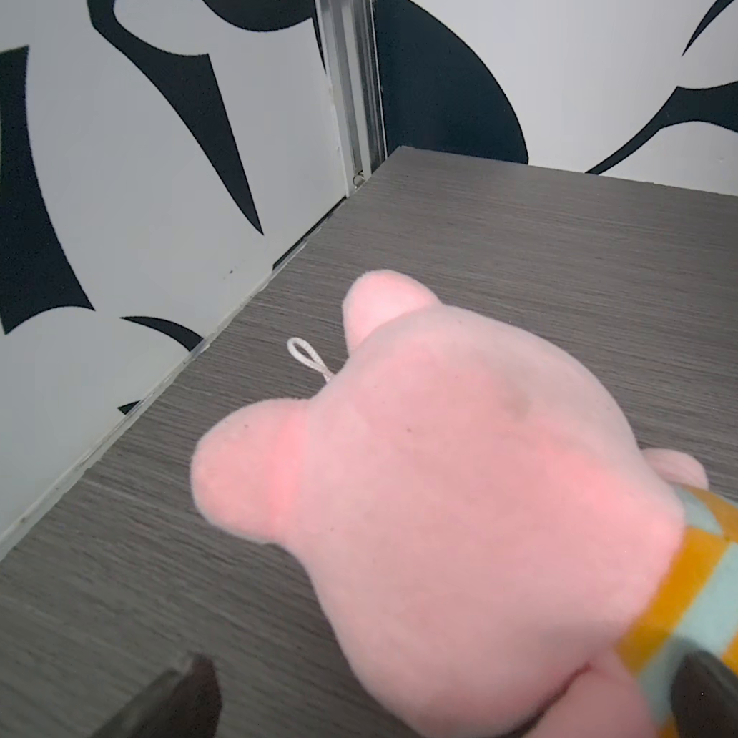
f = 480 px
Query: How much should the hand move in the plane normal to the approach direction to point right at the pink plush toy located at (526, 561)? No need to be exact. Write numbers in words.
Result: two centimetres to the right and two centimetres up
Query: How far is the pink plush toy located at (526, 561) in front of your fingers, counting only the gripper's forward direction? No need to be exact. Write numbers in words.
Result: one centimetre
